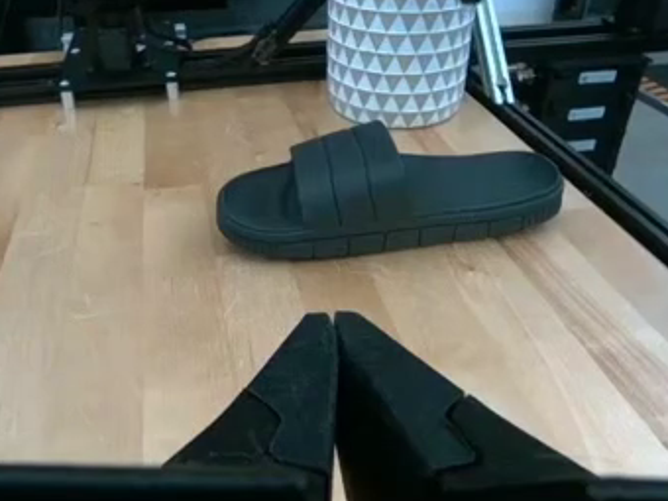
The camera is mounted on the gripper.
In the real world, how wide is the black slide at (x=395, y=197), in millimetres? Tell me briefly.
I'd put it at 87mm.
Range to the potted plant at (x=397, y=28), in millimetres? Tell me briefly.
Roughly 558mm from the viewpoint.
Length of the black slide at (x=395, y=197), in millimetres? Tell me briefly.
I'd put the black slide at (x=395, y=197) at 242mm.
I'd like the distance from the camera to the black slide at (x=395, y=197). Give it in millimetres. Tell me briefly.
405mm, roughly.
